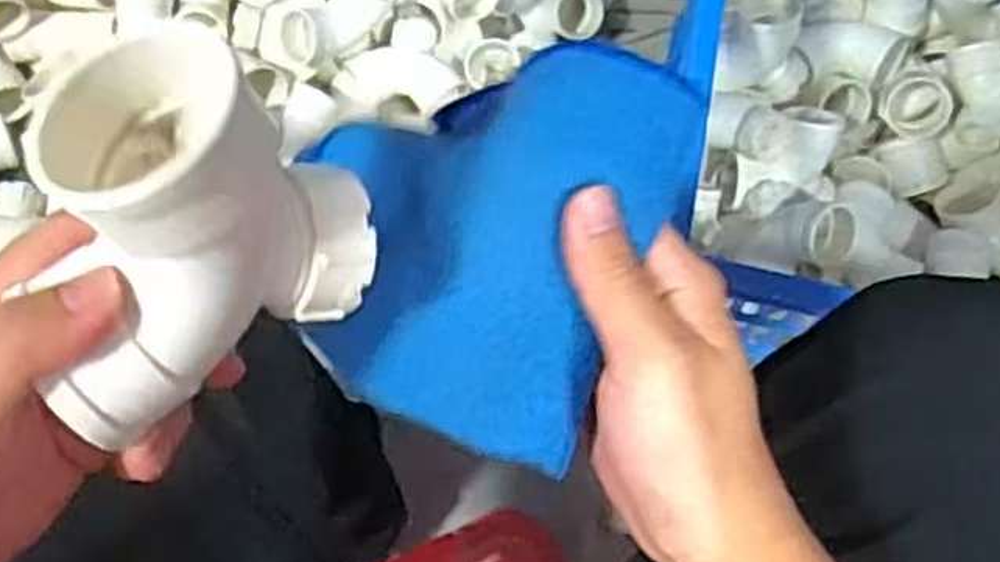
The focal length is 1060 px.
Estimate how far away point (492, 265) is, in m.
0.345
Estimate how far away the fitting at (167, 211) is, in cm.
27.9
